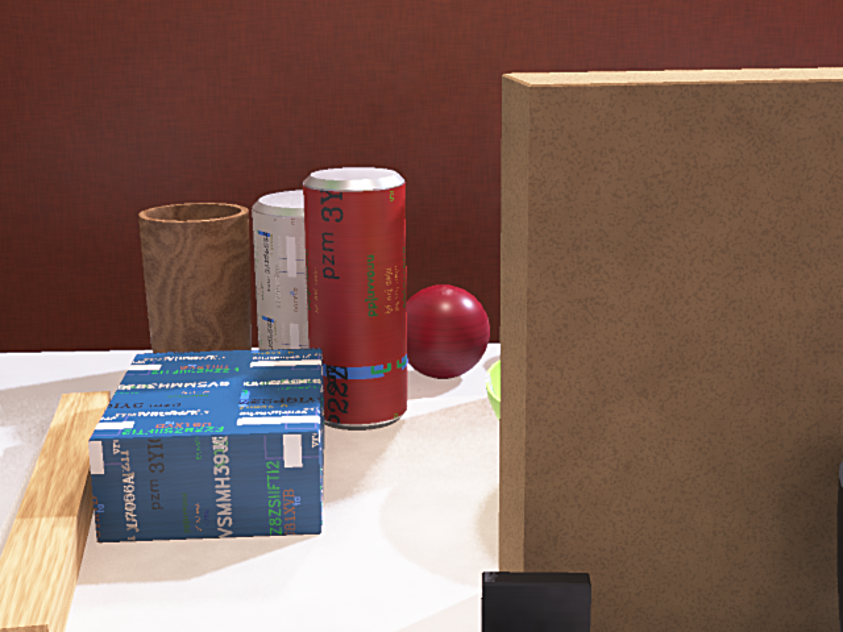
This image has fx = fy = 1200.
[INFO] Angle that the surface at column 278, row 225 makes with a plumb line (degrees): 0°
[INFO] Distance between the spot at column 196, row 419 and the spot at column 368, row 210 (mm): 148mm
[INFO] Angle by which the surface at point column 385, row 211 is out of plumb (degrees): 0°
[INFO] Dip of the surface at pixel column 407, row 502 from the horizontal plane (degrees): 0°
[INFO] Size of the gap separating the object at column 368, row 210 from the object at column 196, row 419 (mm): 4mm
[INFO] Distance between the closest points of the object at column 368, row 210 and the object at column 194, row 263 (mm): 75mm
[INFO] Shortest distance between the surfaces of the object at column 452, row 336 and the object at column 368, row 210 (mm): 32mm
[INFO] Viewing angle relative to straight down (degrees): 75°
